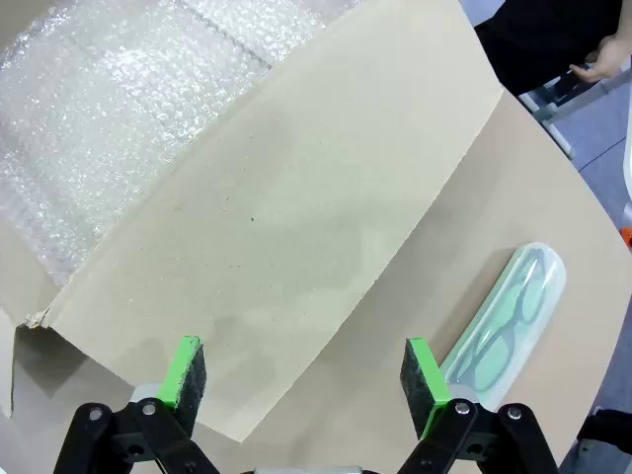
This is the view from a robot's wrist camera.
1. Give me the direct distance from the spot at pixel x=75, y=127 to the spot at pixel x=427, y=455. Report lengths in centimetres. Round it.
About 28 cm
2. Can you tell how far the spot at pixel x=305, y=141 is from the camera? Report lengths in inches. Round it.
About 7 in
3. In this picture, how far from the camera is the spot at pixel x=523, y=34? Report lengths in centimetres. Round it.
About 51 cm
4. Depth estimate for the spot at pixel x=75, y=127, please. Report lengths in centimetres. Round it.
About 21 cm
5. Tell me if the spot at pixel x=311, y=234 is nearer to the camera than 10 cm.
No
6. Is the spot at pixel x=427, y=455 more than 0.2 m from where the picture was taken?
No
